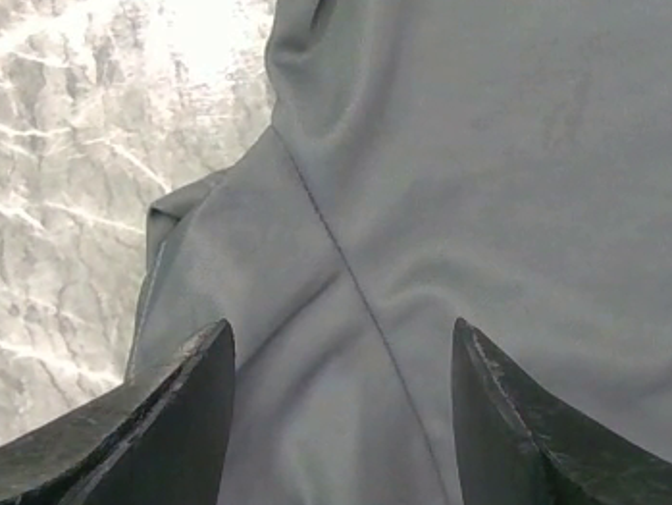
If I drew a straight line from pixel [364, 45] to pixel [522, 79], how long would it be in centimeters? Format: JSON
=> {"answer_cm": 5.1}
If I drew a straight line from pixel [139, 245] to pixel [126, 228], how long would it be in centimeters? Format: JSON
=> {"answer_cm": 0.7}
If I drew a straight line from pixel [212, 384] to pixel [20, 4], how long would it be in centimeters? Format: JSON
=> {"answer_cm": 17.6}
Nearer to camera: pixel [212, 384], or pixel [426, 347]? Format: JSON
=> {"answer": "pixel [212, 384]"}
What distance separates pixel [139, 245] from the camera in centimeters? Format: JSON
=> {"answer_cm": 25.3}
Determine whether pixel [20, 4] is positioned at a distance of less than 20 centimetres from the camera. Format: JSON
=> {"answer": false}
